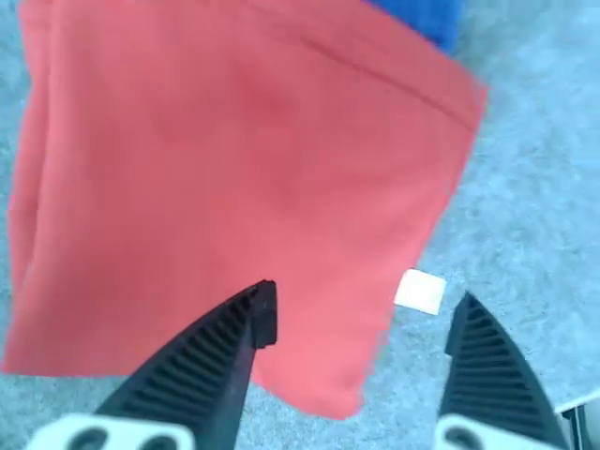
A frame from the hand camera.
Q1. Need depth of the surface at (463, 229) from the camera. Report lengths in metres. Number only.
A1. 0.241

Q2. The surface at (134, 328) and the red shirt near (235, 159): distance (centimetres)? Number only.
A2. 8.7

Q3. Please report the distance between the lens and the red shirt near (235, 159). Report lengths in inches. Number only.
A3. 7.5

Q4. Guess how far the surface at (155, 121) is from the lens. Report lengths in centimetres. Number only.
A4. 17.9

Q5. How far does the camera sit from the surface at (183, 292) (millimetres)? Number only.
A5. 193

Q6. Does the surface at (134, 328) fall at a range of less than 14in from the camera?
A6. yep

